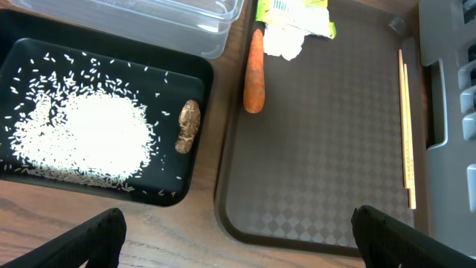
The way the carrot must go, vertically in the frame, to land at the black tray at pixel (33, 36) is up.
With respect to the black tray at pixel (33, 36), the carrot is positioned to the right in the frame.
